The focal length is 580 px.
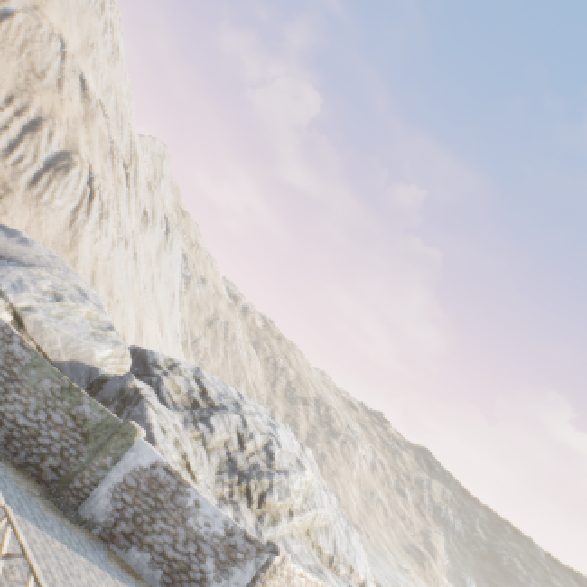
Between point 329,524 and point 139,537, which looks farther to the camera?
point 329,524

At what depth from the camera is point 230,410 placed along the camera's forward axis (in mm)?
29127

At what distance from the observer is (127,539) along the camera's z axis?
678 inches

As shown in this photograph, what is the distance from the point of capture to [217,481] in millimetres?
23630

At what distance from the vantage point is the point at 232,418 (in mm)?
27889

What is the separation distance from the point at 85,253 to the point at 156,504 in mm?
35944

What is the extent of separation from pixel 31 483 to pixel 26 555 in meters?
7.90

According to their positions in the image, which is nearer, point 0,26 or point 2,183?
point 2,183

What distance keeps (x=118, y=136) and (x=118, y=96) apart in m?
7.00

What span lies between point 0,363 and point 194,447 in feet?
26.4

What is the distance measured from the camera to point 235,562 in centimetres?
1691

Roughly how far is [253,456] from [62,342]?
10.2m

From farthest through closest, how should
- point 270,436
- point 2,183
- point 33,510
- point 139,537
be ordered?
point 2,183
point 270,436
point 139,537
point 33,510

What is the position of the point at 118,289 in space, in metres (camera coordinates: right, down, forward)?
(-16.37, -0.04, 54.80)

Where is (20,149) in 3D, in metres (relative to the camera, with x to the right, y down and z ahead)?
(-21.20, -10.96, 46.76)

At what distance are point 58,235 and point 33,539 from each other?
36.5 meters

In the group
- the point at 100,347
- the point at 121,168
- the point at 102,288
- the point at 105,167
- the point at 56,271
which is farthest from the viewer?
the point at 121,168

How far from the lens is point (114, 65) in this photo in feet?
267

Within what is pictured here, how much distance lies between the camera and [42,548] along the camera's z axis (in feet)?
45.9

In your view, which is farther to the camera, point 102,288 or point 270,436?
point 102,288

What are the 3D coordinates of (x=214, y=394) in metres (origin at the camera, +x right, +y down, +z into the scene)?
(-4.08, 5.35, 29.55)

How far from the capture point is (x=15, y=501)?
15.4 metres

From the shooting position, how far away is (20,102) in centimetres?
5038
